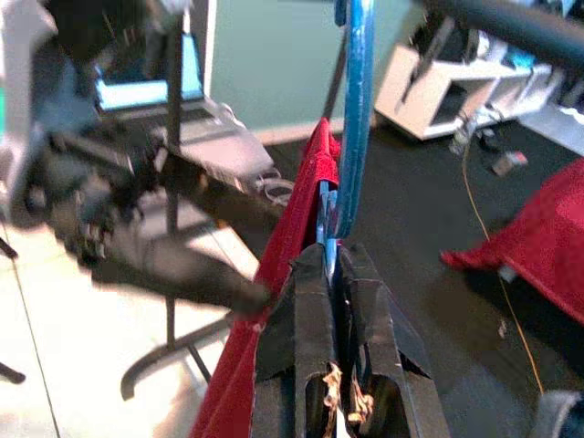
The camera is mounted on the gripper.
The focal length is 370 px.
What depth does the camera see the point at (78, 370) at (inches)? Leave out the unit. 33.6
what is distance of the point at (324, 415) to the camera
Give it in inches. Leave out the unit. 2.4
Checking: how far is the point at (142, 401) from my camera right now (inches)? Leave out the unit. 33.1
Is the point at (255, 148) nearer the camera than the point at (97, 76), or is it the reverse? point at (97, 76)
